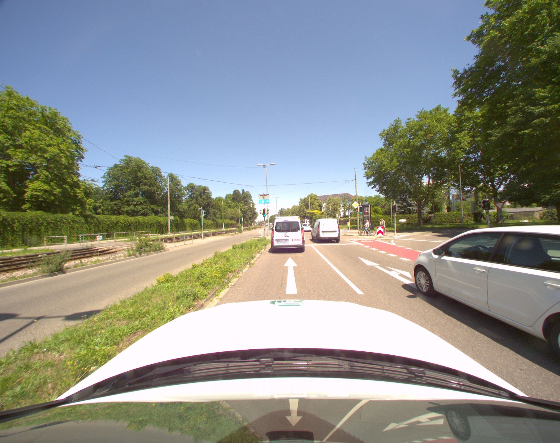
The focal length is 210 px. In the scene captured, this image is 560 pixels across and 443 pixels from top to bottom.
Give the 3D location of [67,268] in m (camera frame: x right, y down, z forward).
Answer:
(-7.96, 1.76, 7.72)

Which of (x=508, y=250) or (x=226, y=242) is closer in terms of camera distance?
(x=508, y=250)

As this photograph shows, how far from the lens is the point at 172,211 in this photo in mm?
50139

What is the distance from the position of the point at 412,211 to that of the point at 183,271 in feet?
201

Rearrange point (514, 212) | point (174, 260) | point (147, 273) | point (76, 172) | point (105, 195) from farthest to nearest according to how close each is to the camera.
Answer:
point (514, 212) → point (105, 195) → point (76, 172) → point (174, 260) → point (147, 273)

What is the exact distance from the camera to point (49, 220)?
19179 millimetres

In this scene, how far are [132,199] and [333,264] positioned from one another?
45126mm

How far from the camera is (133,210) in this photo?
37.6 meters

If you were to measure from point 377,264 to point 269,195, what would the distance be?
16875 mm

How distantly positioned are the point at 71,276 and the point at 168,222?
34.8 metres

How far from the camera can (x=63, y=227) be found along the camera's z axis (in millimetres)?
20450

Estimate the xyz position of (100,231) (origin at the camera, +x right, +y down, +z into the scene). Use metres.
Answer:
(-21.61, 1.36, 24.69)

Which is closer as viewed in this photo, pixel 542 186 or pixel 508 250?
pixel 508 250

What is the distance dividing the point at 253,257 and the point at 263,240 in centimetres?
679

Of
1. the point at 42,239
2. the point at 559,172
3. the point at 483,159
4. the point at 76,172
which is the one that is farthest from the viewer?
the point at 483,159

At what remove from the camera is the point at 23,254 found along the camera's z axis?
1334cm

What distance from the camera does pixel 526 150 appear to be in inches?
500

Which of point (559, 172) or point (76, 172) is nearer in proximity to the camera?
point (559, 172)

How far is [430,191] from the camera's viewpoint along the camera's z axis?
3333 centimetres

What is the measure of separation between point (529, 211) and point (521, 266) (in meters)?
78.1

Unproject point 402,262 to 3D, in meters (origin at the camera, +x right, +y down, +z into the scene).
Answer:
(4.50, 1.57, 7.96)

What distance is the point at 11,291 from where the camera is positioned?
546cm

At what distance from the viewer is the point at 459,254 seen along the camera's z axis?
358 centimetres
